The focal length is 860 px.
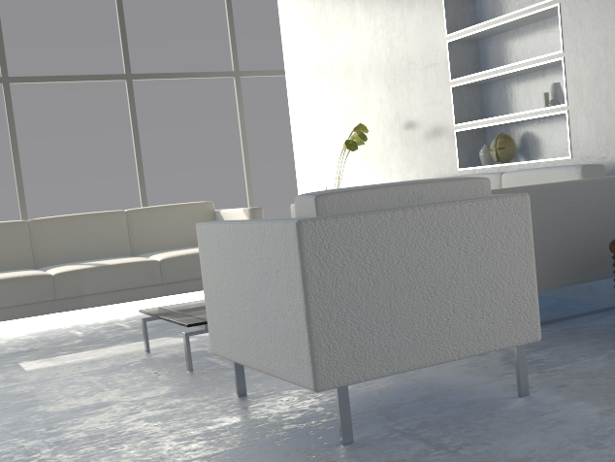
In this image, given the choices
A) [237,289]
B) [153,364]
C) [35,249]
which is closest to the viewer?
[237,289]

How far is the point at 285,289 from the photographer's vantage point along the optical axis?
88.6 inches

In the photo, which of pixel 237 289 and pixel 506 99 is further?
pixel 506 99

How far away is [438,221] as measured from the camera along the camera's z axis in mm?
2317

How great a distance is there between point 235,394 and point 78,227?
2.64 metres

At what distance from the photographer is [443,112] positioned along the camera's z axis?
4.98 m

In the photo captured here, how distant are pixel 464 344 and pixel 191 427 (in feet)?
2.79

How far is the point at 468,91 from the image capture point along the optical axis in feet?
16.2

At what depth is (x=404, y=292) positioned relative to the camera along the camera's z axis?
227cm

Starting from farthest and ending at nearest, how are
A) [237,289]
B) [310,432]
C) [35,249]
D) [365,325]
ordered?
[35,249] > [237,289] > [310,432] > [365,325]

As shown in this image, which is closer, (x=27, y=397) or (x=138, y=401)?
(x=138, y=401)

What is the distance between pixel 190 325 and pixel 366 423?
1198mm

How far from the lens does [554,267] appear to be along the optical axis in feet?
11.5

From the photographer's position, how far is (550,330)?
342cm

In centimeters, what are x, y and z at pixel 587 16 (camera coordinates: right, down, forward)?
(128, -98, 388)

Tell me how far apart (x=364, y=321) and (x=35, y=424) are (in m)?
1.26

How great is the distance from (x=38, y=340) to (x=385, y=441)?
307 cm

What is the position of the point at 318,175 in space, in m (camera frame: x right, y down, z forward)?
(0.09, -0.42, 6.54)

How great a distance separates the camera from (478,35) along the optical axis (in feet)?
15.6

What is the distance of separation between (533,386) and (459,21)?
9.40ft

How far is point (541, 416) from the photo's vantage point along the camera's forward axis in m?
2.25

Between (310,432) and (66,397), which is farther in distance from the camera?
(66,397)

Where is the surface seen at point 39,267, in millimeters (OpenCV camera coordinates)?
(-1566, 216, 5174)
